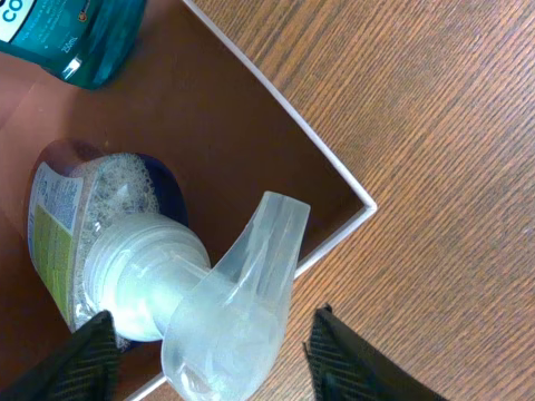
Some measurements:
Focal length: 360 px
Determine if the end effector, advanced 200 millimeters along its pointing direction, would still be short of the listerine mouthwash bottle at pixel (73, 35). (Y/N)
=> N
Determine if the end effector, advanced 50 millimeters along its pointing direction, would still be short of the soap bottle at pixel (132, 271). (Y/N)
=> N
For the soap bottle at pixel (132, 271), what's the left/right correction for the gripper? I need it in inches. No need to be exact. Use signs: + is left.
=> +1
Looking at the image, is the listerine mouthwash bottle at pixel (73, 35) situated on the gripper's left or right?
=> left
